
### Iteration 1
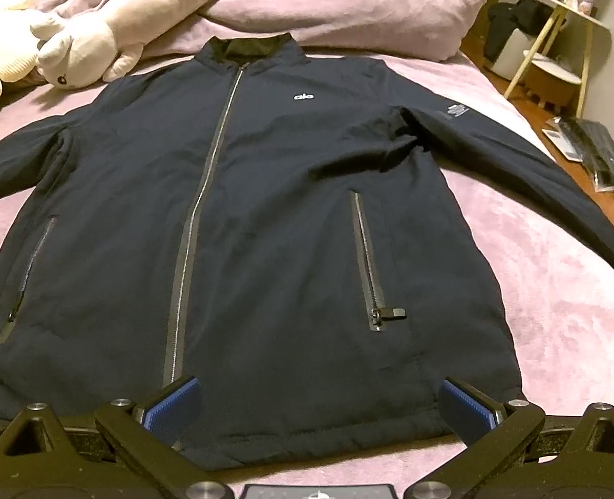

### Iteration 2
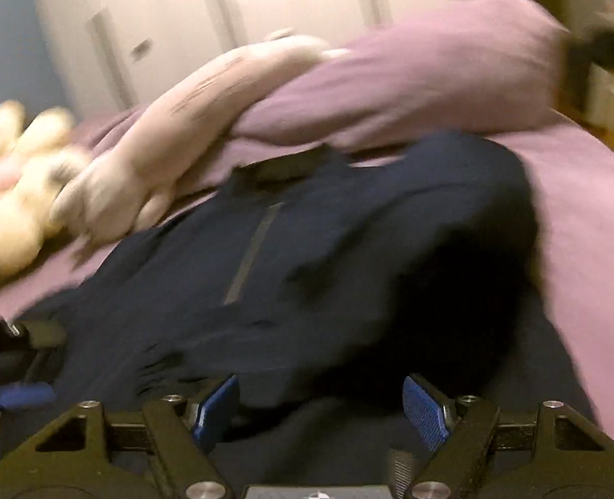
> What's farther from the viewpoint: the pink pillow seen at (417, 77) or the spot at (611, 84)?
The more distant is the spot at (611, 84).
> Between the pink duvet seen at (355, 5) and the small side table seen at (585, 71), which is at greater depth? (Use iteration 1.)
The small side table lies farther out.
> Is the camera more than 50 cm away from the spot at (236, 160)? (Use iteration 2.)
yes
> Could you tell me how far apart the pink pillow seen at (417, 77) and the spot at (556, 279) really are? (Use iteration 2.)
It's about 40.0 cm.
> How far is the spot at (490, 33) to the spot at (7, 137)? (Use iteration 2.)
About 115.8 cm, straight-line.
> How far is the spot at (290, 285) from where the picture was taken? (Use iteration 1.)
Depth: 31.8 cm.
